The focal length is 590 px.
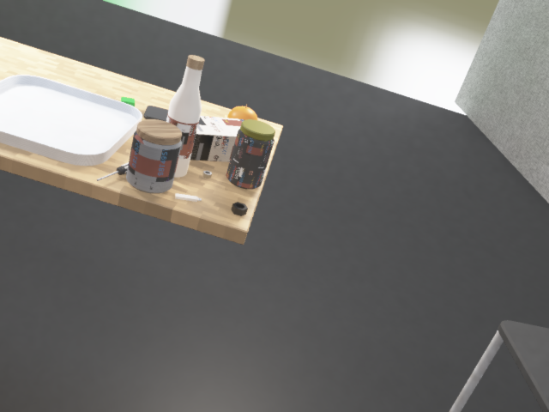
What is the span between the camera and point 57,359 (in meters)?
1.708

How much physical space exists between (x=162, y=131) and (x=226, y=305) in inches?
47.43

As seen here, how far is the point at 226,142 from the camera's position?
1.239m

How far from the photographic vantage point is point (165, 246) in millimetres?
2344

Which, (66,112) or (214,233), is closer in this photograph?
(214,233)

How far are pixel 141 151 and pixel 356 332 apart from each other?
1424 mm

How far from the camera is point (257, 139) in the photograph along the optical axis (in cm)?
112.7

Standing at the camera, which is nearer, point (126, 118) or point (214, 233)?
point (214, 233)

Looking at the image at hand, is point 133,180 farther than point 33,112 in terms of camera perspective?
No

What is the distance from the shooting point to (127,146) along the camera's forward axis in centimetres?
120.1

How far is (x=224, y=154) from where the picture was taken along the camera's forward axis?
1.253 meters

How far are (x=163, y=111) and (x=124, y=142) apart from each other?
212 mm

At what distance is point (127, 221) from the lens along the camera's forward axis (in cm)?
242.7

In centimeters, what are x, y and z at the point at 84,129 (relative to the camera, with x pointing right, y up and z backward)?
(-39.2, 15.8, -120.7)

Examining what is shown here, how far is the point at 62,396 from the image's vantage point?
160.0 cm

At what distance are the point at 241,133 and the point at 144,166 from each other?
0.690ft

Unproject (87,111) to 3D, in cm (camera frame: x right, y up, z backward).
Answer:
(-41.1, 20.9, -128.8)
